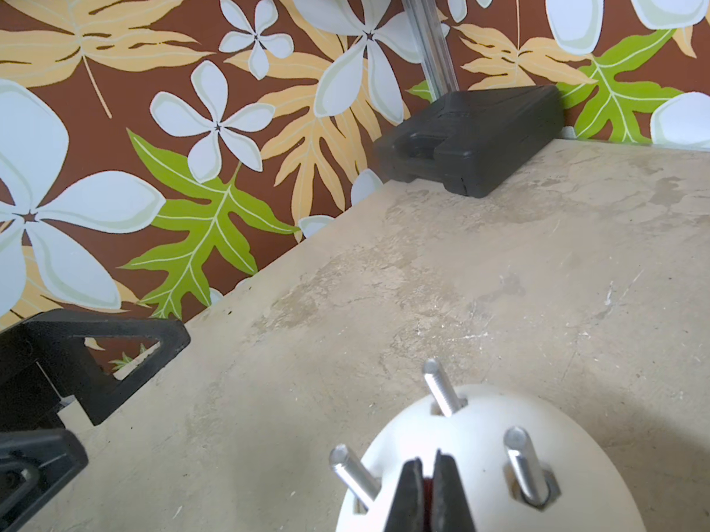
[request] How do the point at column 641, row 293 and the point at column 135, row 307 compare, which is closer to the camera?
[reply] The point at column 641, row 293.
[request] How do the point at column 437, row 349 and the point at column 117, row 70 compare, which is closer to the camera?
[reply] The point at column 437, row 349.
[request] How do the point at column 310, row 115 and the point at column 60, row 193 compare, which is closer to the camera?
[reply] The point at column 60, row 193.
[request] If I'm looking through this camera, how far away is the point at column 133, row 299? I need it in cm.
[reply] 60.2 centimeters.
